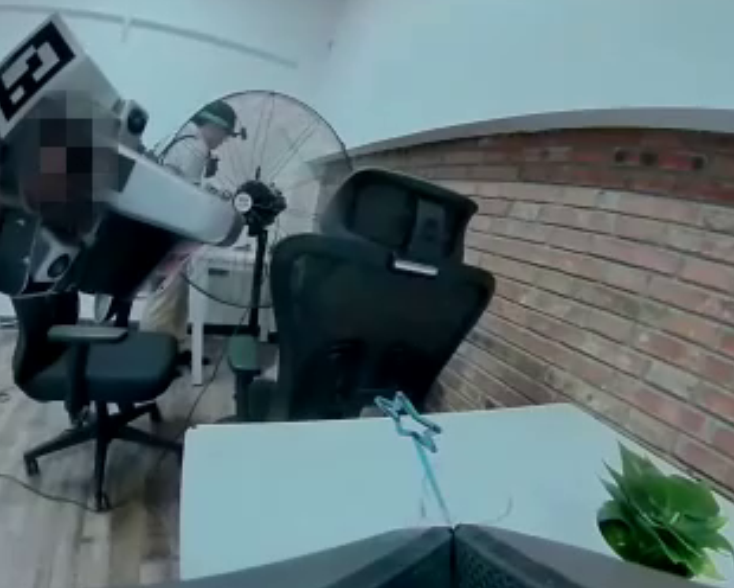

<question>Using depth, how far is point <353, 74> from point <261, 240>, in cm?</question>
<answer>135.8 centimeters.</answer>
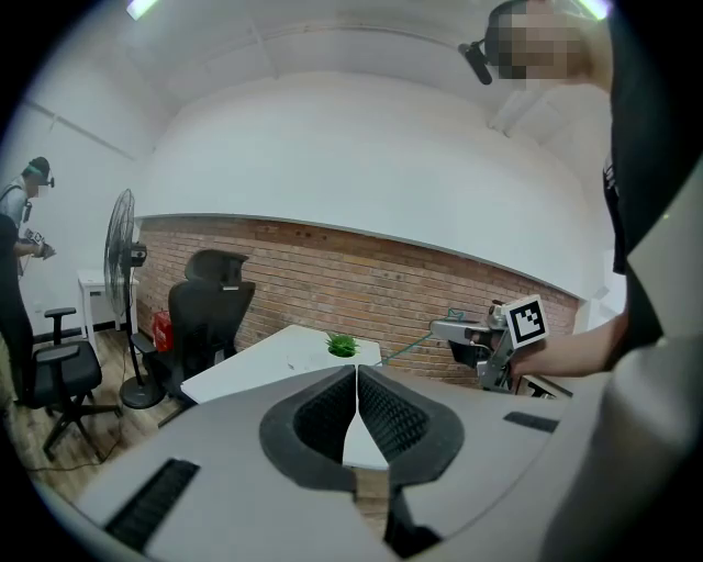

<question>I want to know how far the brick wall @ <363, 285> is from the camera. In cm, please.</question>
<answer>108.0 centimeters.</answer>
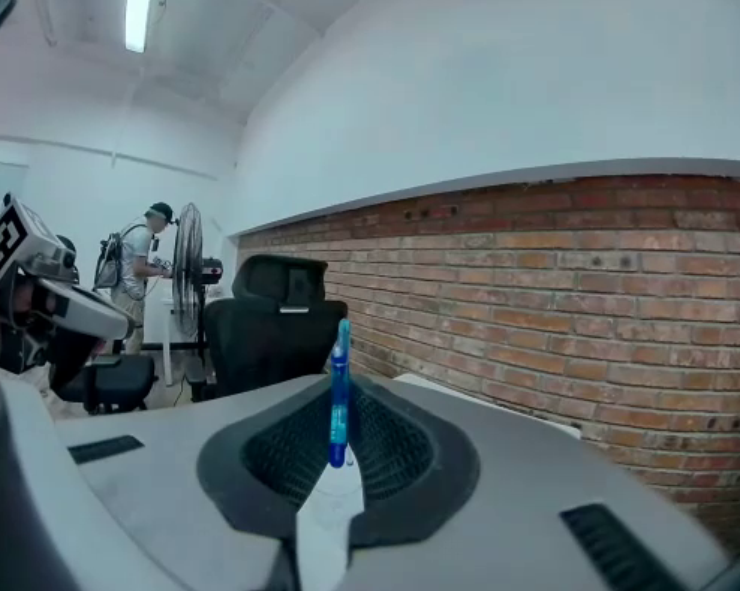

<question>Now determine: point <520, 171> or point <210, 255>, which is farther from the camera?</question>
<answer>Point <210, 255>.</answer>
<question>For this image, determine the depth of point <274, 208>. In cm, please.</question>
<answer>142.5 centimeters.</answer>
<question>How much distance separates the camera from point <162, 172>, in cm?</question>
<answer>174.0 centimeters.</answer>
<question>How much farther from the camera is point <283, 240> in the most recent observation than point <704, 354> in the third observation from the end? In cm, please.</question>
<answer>110.1 centimeters.</answer>
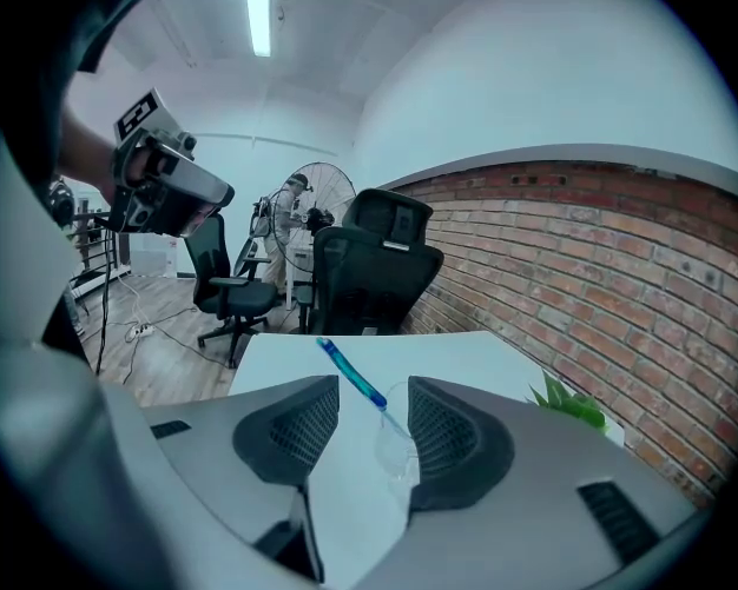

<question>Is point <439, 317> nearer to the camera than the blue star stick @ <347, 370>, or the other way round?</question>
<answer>The blue star stick @ <347, 370>.</answer>
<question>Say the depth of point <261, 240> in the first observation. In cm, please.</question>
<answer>142.2 centimeters.</answer>
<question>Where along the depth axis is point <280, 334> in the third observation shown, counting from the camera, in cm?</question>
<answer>72.6 centimeters.</answer>
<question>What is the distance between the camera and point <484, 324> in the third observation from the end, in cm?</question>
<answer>24.1 centimeters.</answer>
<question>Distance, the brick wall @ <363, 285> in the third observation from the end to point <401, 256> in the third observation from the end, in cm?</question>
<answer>32.4 centimeters.</answer>
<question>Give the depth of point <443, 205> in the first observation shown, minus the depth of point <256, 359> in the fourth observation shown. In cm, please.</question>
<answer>42.5 centimeters.</answer>
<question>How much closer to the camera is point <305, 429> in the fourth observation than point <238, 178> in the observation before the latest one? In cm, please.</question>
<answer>209.1 centimeters.</answer>
